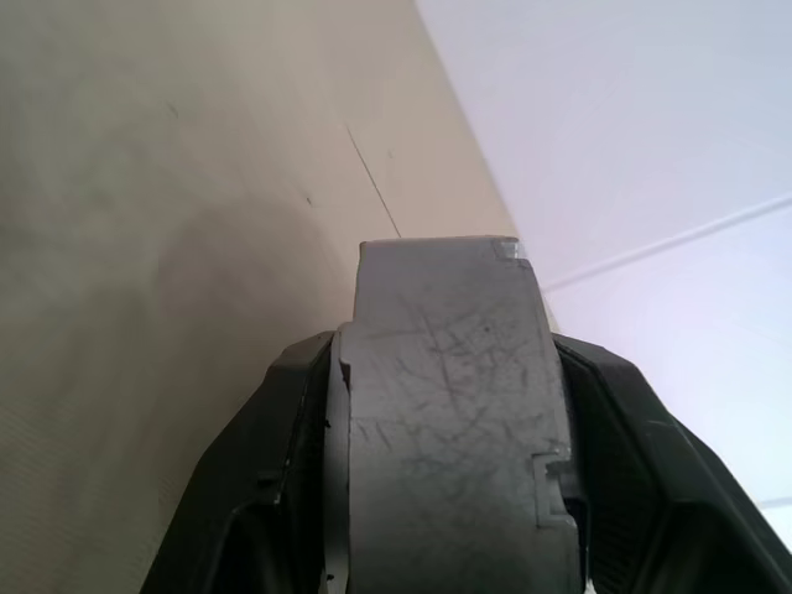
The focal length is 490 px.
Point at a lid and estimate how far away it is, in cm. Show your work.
Pixel: (446, 420)
Edges: (349, 423), (568, 412)
Span in pixels = sqrt((568 - 349)**2 + (423 - 412)**2) = 219 px
Actual span ~ 3.0 cm
Depth = focal length * actual span / span in pixels = 490 * 3.0 / 219 = 6.7 cm
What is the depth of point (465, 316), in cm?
7.7
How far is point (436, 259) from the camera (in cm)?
8.7
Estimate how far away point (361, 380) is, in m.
0.07
